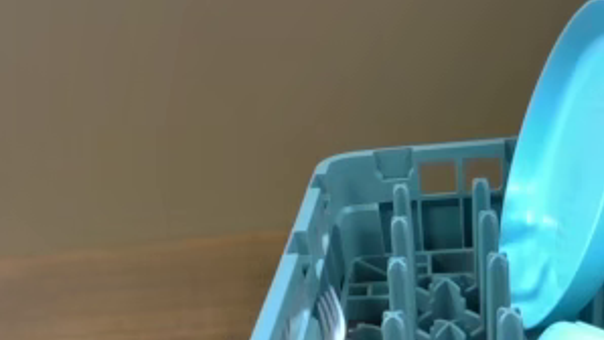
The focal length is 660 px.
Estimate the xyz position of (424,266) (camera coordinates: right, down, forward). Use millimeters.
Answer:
(89, 71, 476)

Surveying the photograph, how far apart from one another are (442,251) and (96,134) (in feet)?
1.107

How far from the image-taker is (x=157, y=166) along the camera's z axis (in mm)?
623

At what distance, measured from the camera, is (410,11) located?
562mm

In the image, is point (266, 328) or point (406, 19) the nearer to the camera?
point (266, 328)

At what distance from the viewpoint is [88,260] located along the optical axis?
2.077 feet

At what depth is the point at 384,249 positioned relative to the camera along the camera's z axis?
497 mm

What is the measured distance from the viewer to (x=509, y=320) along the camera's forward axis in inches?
12.94

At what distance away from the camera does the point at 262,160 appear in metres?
0.615

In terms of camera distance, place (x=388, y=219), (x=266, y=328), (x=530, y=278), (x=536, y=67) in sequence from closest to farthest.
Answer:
(x=266, y=328), (x=530, y=278), (x=388, y=219), (x=536, y=67)

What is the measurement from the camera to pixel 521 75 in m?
0.574

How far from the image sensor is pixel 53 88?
1.984 ft

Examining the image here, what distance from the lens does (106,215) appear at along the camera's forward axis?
644 millimetres

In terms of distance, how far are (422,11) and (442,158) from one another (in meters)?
0.151

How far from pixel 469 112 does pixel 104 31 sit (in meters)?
0.327

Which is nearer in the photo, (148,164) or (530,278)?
(530,278)

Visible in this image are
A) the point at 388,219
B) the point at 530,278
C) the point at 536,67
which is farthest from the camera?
the point at 536,67

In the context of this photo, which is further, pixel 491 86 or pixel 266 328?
pixel 491 86

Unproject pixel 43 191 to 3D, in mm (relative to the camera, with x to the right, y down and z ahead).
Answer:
(-251, 21, 640)

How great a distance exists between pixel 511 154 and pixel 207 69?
27.3 cm

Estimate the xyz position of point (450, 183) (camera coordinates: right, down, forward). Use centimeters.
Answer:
(11.3, 1.1, 49.8)

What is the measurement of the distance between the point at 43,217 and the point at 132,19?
0.719 ft

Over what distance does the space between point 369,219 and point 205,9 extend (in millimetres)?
232
